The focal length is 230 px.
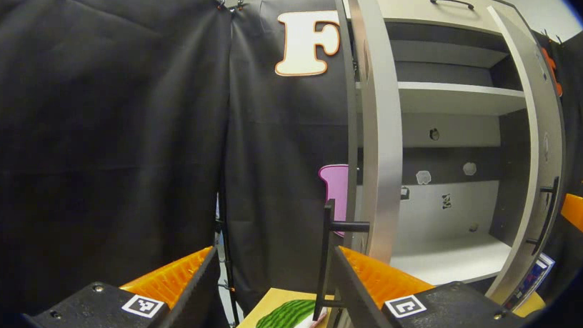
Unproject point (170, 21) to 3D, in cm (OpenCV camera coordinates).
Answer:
(-31.3, -42.4, 42.4)

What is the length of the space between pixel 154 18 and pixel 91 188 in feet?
1.532

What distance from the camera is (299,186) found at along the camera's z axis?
68.4 centimetres

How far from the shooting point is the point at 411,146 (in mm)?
570

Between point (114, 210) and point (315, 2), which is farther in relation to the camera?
point (315, 2)

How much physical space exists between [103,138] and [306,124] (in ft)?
1.741

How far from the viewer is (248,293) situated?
0.755 metres

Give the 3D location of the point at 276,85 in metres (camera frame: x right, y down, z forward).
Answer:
(-0.044, -0.282, 0.683)

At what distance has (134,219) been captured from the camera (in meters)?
0.374

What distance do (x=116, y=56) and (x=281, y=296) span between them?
3.068ft

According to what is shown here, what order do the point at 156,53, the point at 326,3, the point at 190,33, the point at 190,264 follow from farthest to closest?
the point at 326,3 → the point at 190,33 → the point at 156,53 → the point at 190,264

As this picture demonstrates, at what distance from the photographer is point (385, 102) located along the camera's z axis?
0.382ft

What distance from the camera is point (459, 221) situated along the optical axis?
52.5cm

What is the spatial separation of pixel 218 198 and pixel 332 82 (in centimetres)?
53.7

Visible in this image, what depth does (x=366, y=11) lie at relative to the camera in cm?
11.5

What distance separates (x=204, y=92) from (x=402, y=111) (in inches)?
21.77

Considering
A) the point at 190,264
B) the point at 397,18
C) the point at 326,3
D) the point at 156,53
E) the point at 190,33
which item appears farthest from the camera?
the point at 326,3

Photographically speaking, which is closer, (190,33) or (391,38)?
(391,38)

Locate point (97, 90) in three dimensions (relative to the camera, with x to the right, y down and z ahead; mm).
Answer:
(-362, -151, 291)

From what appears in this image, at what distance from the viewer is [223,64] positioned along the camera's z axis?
25.60 inches

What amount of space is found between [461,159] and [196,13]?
3.061ft

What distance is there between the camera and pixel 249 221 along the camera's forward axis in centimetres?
71.6

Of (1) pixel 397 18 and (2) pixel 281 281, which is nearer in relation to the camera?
(1) pixel 397 18
